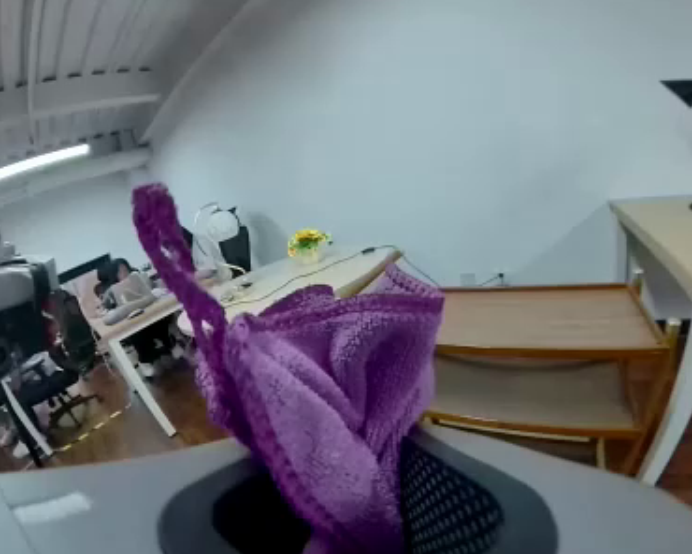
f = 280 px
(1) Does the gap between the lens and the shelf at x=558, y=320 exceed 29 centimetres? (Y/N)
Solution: Y
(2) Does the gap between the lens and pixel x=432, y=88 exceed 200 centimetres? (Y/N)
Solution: N
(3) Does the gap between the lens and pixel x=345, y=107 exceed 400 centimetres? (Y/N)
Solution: N
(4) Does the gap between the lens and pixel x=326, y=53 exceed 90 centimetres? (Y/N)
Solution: Y
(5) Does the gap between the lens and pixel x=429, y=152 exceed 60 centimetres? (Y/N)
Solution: Y
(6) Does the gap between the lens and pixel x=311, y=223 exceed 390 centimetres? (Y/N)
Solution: N
